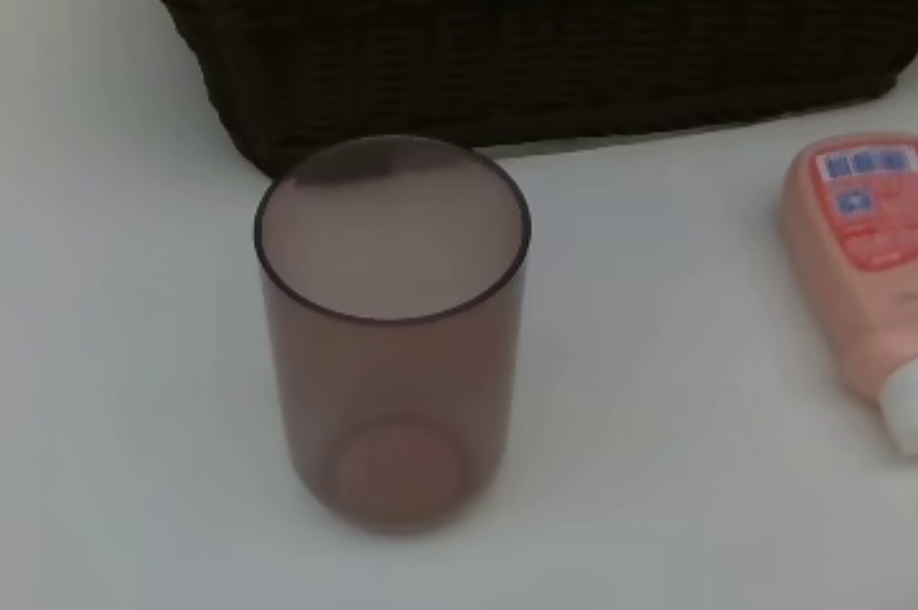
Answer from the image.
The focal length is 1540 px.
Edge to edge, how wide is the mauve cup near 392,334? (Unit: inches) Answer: 2.4 in
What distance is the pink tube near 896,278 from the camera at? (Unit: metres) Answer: 0.444 m
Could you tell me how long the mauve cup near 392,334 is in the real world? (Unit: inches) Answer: 4.2 in
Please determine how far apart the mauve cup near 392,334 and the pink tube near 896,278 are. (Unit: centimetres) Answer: 17.1 cm
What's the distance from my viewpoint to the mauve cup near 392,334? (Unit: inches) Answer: 14.1 in
